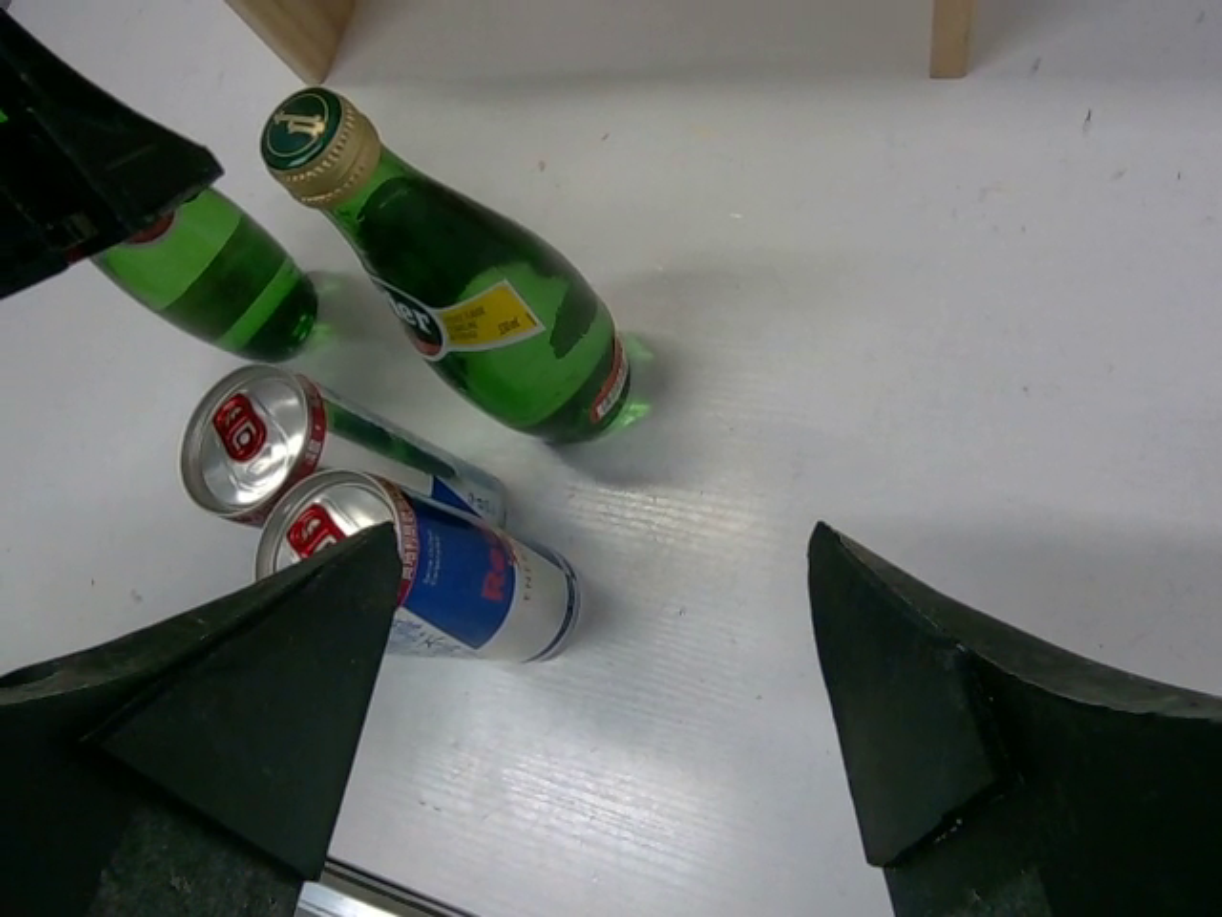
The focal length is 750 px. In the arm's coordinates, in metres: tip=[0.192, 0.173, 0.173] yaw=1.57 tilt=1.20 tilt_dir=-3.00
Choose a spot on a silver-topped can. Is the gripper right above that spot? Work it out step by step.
Silver-topped can: at (482, 593)
Spot straight below the gripper: (764, 618)
Offset right in the image ~ -0.077 m
Offset up in the image ~ 0.003 m
Image right, in the arm's axes = (cos(yaw), sin(yaw)) = (cos(1.57), sin(1.57)) = (0.001, 1.000)
Image up, in the arm's axes = (-sin(yaw), cos(yaw)) = (-1.000, 0.001)
Move = offset right * image right + offset up * image up = -0.077 * (0.001, 1.000) + 0.003 * (-1.000, 0.001) = (-0.003, -0.077) m
Target = tip + move = (0.192, 0.173) + (-0.003, -0.077) = (0.189, 0.096) m
Length of the move = sqrt((-0.003)**2 + (-0.077)**2) = 0.077 m
Lined up (within 0.02 m)? 0.077 >= 0.02, so no
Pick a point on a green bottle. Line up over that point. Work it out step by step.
Green bottle: at (205, 268)
Spot straight below the gripper: (764, 618)
Offset right in the image ~ -0.236 m
Offset up in the image ~ 0.157 m
Image right, in the arm's axes = (cos(yaw), sin(yaw)) = (cos(1.57), sin(1.57)) = (0.001, 1.000)
Image up, in the arm's axes = (-sin(yaw), cos(yaw)) = (-1.000, 0.001)
Move = offset right * image right + offset up * image up = -0.236 * (0.001, 1.000) + 0.157 * (-1.000, 0.001) = (-0.157, -0.236) m
Target = tip + move = (0.192, 0.173) + (-0.157, -0.236) = (0.035, -0.063) m
Length of the move = sqrt((-0.157)**2 + (-0.236)**2) = 0.283 m
Lined up to begin with (within 0.02 m)? 0.283 >= 0.02, so no
